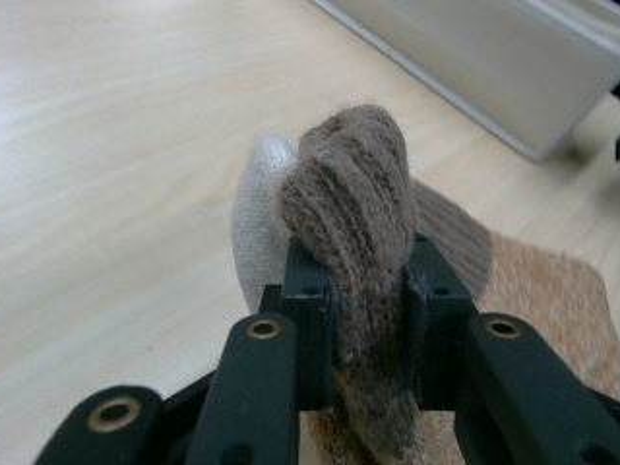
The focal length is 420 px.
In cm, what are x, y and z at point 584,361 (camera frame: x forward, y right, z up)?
(22.4, 15.1, -7.1)

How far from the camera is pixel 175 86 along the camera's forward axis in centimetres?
30.4

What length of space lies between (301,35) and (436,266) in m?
0.364

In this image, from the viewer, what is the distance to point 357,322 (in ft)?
0.297

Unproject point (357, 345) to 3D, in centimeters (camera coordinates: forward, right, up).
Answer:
(9.2, 1.0, -2.5)

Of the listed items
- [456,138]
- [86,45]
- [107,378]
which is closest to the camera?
[107,378]

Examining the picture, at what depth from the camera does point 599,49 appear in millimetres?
291

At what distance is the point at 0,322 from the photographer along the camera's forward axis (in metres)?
0.181

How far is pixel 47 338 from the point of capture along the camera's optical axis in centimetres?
18.2

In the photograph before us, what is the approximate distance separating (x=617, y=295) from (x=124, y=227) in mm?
327

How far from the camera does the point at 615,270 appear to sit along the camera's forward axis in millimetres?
307

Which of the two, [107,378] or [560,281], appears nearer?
[107,378]

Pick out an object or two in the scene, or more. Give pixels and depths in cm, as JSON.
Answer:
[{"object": "brown cuff", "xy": [353, 223], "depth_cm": 9.1}]

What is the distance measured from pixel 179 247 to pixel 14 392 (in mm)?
92

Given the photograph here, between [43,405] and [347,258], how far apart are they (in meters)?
0.150

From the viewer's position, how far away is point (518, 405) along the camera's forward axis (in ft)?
0.173

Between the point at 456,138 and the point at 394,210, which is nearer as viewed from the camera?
the point at 394,210

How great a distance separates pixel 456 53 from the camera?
36.3 cm
